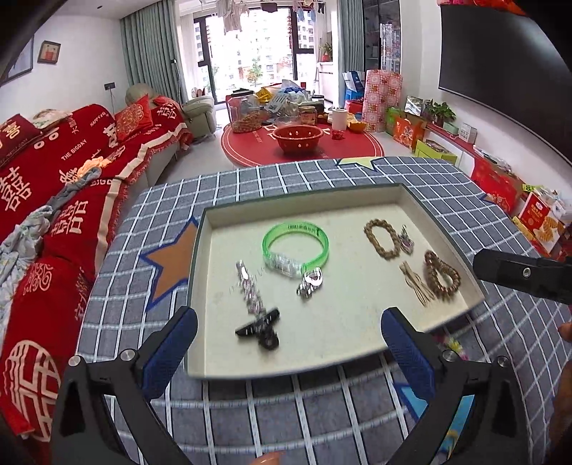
> Say the depth of the sparkly hair clip at <250, 286>. In millimeters, please. Digits only.
219
> which is nearer, the black clip at <262, 327> or the beige clip at <416, 284>
black clip
> I want to know how far point <181, 90> is from the camera. In millimeters, please. Digits only.
2238
> How much distance separates the camera from the shallow cream tray at <304, 197>, in millimeters? Digits only.
287
> For the log: distance between the black clip at <262, 327> and the shallow cream tray at <304, 197>, in millimeters? Digits only.
179
> What's the camera's distance to the silver heart pendant at <310, 282>, in millimeters? Digits only.
218
